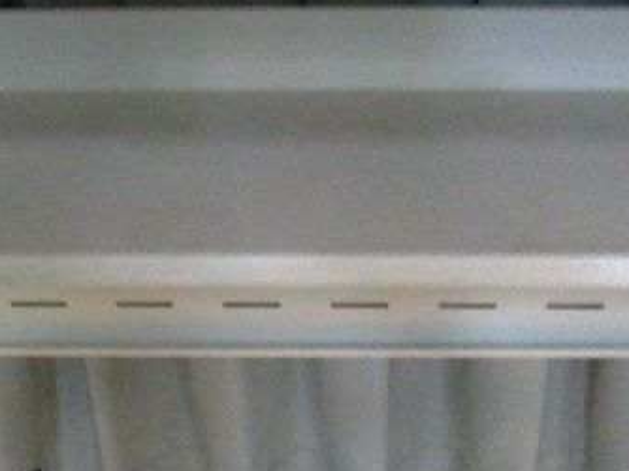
[request] Relative to the camera, is the surface at (76, 462) nearer than the surface at (91, 179)?
A: No
B: Yes
[reply] A
[request] Taking depth into account, what's the distance between the surface at (394, 424) and the surface at (283, 428)?
A: 8 centimetres
B: 12 centimetres
C: 18 centimetres
D: 5 centimetres
[reply] B
[request] Guess how far the surface at (159, 419) is from the lens.
A: 37 centimetres
B: 76 centimetres
[reply] B
[request] Could you estimate how far the surface at (230, 392) is from the camera?
A: 50 centimetres
B: 73 centimetres
[reply] B
[request] Is the surface at (245, 454) at less than 60 centimetres from the camera?
A: No
B: Yes
[reply] A
[request] From the camera, how far is the surface at (283, 428)?
A: 165 centimetres
B: 355 centimetres
C: 77 centimetres
[reply] C
[request] What is the depth value of the surface at (394, 424)?
A: 78 centimetres
B: 168 centimetres
[reply] A
